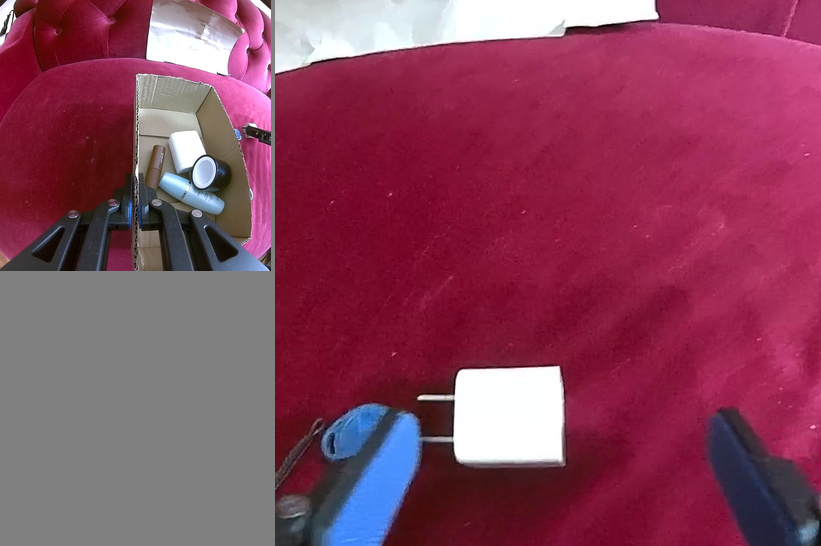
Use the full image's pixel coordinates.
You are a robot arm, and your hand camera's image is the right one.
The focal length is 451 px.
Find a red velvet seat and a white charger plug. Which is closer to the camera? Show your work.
Red velvet seat: at (719, 240), depth: about 17.4 cm
White charger plug: at (511, 428), depth: about 11.7 cm
Comparison: 11.7 < 17.4
Answer: white charger plug
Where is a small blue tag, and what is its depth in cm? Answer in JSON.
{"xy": [354, 430], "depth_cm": 13.5}
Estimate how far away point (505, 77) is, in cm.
23.0
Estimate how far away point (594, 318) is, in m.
0.159
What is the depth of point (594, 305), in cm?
16.1
